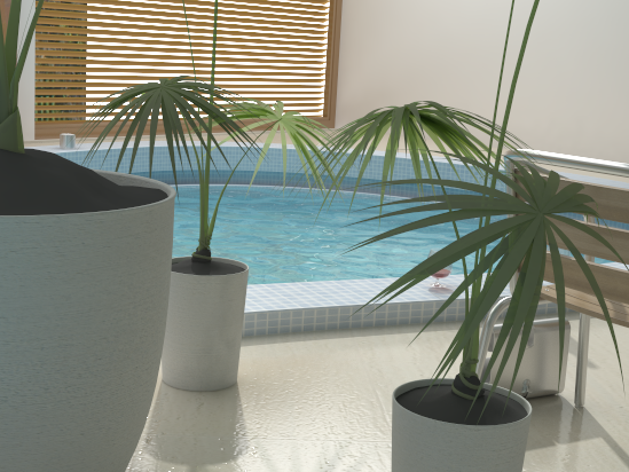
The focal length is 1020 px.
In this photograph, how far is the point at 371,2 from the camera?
1144 centimetres

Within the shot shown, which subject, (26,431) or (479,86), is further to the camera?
(479,86)

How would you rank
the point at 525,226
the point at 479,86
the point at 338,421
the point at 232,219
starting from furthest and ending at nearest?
the point at 479,86
the point at 232,219
the point at 338,421
the point at 525,226

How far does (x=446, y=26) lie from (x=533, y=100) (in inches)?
51.3

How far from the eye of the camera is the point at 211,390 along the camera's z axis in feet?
9.01

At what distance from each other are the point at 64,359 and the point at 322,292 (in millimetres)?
1963

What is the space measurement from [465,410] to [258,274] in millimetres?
3613

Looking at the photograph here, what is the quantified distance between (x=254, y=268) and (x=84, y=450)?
370cm

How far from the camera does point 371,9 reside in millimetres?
11445

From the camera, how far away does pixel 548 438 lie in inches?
101

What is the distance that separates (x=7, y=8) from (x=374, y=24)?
4.77 m

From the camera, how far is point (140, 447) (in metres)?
2.34

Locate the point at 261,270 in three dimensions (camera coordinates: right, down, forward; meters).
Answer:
(-0.28, 0.19, 5.41)

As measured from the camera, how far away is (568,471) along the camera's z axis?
2.35 m

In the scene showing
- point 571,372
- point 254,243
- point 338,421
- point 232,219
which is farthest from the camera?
point 232,219

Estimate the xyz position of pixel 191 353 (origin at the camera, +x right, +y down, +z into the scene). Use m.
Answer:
(-0.33, 0.31, 2.71)

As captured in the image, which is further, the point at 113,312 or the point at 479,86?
the point at 479,86

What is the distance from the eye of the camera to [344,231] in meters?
6.70

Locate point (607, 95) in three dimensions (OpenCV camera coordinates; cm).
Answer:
(280, -134, 977)

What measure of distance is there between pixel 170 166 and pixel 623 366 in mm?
5584

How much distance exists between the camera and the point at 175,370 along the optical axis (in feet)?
8.99

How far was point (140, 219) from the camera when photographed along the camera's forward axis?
1.74 m

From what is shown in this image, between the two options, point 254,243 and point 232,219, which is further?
point 232,219
